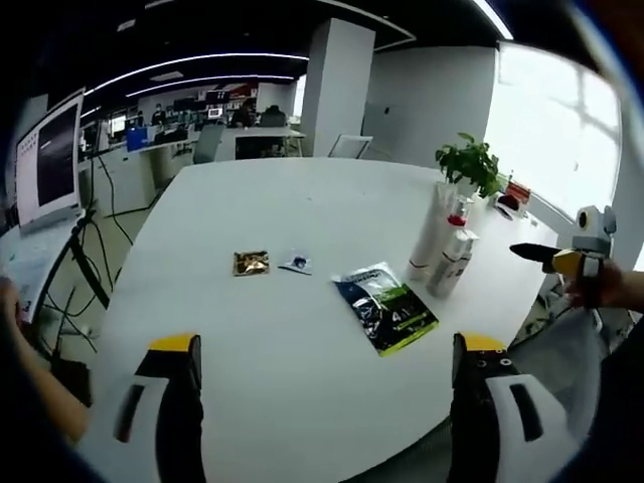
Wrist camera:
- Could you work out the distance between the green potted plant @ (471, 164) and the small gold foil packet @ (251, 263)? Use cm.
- 101.9 centimetres
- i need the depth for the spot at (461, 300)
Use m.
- 0.337 metres
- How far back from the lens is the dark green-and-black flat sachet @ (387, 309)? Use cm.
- 30.5 centimetres
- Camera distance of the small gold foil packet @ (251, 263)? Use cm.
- 36.2 centimetres
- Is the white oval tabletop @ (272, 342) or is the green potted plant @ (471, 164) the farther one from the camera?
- the green potted plant
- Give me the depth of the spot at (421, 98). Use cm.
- 236.0 centimetres
